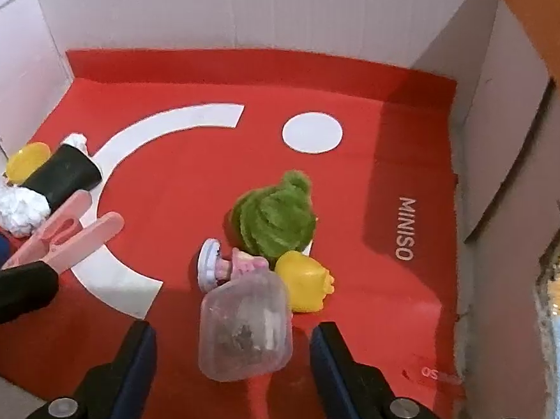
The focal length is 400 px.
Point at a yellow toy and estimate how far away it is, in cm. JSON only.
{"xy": [304, 281], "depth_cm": 13.3}
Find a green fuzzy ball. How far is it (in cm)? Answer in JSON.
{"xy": [274, 217], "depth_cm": 14.0}
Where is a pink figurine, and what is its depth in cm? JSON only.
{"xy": [227, 264], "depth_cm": 14.6}
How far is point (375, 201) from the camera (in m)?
0.171
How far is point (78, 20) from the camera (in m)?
0.219
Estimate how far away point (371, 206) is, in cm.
16.9
